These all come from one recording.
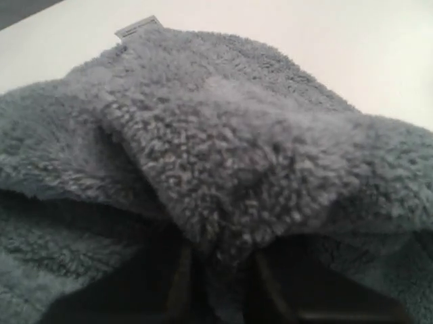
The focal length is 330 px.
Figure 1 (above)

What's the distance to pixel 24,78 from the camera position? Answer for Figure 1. ~28.8 centimetres
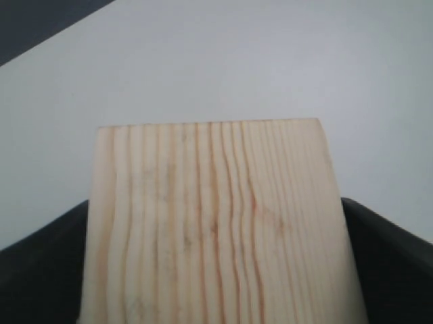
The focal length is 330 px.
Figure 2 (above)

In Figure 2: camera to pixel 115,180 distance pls ~9.5 centimetres
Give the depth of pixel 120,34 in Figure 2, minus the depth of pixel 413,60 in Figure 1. 11.4 centimetres
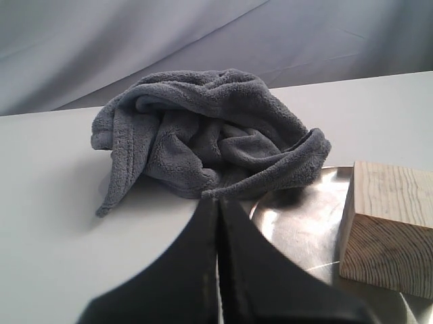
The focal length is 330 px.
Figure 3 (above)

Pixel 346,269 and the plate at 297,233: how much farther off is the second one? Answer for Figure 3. ~5.1 centimetres
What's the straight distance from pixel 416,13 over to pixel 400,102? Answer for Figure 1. ~7.2 centimetres
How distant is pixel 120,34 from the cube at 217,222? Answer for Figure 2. ~29.2 centimetres
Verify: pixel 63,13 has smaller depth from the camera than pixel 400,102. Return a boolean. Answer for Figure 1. false
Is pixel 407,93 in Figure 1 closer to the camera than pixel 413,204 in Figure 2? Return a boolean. true
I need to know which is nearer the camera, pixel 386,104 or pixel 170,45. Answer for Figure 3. pixel 386,104
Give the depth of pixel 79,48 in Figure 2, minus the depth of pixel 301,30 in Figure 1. 8.6 centimetres
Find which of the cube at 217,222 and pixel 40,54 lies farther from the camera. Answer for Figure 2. pixel 40,54
